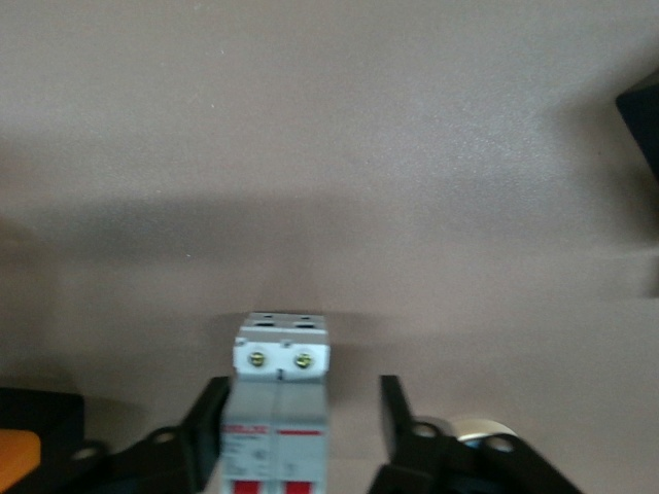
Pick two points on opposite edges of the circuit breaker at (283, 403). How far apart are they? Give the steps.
True size ≈ 3.5 cm
Opposite edges: (227, 402), (327, 405)
Size in the image = √((327 - 227)² + (405 - 402)²) = 100 px
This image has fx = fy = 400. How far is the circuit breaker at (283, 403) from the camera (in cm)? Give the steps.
Depth = focal length · true size / size in the image = 400 · 3.5 / 100 = 14.0 cm
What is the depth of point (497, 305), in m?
0.192
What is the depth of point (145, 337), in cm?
19.5
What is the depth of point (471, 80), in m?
0.176
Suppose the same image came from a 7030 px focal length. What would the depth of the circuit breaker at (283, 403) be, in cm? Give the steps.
Depth = focal length · true size / size in the image = 7030 · 3.5 / 100 = 246.1 cm
